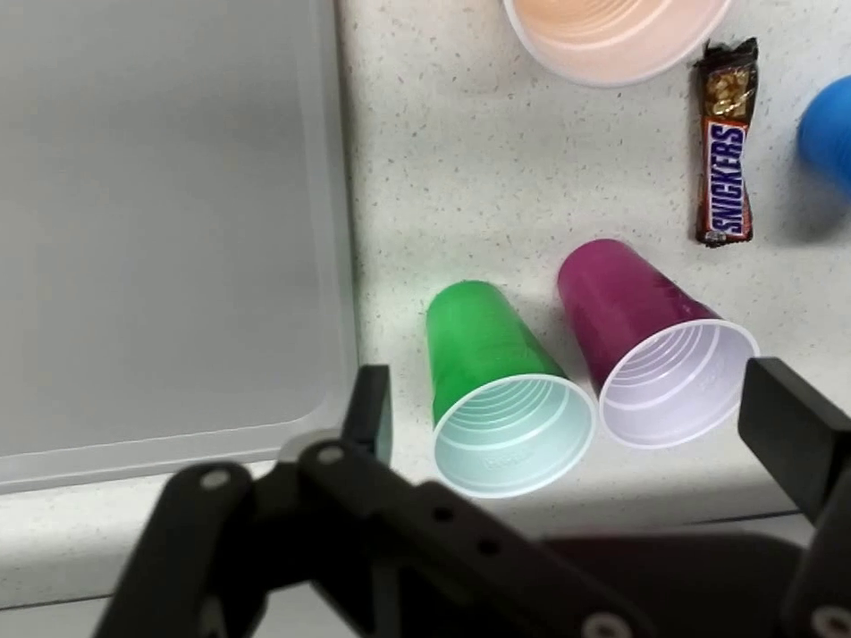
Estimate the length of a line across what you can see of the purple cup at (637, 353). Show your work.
True size: about 12.1 cm
Edge pixels: (560, 299), (728, 418)
Apparent size = sqrt((728 - 560)^2 + (418 - 299)^2) = 206 px
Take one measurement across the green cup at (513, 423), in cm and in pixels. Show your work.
True size: about 11.4 cm
Edge pixels: (507, 302), (518, 494)
Apparent size = sqrt((518 - 507)^2 + (494 - 302)^2) = 192 px
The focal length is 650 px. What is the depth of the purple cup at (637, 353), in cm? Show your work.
Distance from the camera = focal length * true size / apparent size = 650 * 12.1 / 206 = 38.2 cm
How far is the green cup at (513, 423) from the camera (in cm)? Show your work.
Distance from the camera = focal length * true size / apparent size = 650 * 11.4 / 192 = 38.6 cm
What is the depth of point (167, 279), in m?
0.38
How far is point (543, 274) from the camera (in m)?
0.44
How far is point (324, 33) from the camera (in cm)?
31.5
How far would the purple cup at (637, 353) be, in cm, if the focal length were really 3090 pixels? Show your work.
Distance from the camera = focal length * true size / apparent size = 3090 * 12.1 / 206 = 181.5 cm
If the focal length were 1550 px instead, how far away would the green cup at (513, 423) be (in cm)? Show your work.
Distance from the camera = focal length * true size / apparent size = 1550 * 11.4 / 192 = 92.0 cm
